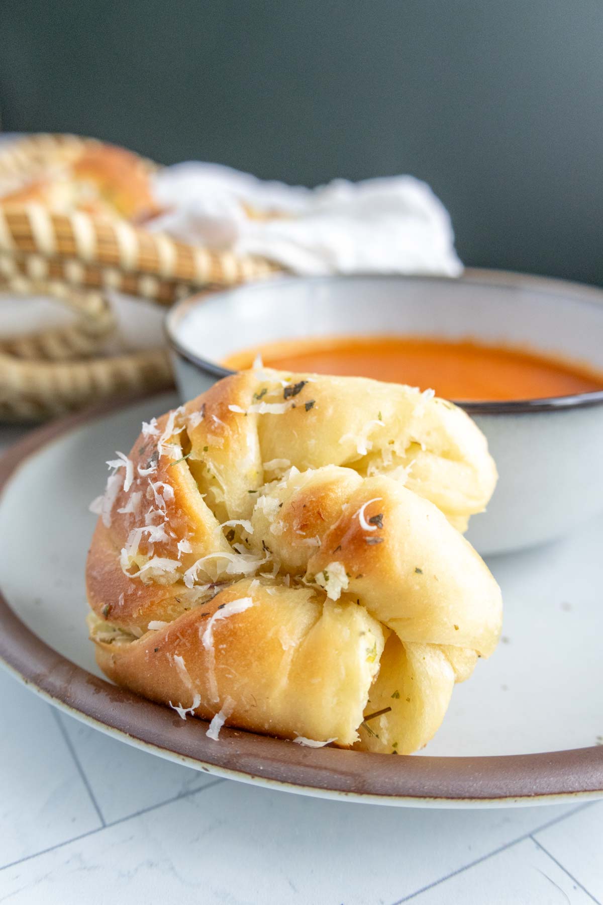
**Question:** Length of the straight line joining the white cloth napkin seen at (311,221) and point (254,516)?
[A] 134 cm [B] 64 cm [C] 31 cm [D] 280 cm
**Answer:** [C]

**Question:** From the camera, how far is point (333,699)?
[A] 68 cm [B] 23 cm [C] 13 cm [D] 39 cm
**Answer:** [B]

**Question:** I'm checking: the white cloth napkin seen at (311,221) further than 23 cm from the camera?
[A] No [B] Yes
**Answer:** [B]

**Question:** What's the camera's distance to point (464,304)?
[A] 23 cm [B] 43 cm [C] 12 cm [D] 81 cm
**Answer:** [B]

**Question:** 10 cm — is point (312,409) closer than that to the camera?
[A] Yes [B] No
**Answer:** [B]

**Question:** Between point (333,699) and point (312,409), what's the distance?
[A] 4 cm [B] 10 cm [C] 6 cm
**Answer:** [C]

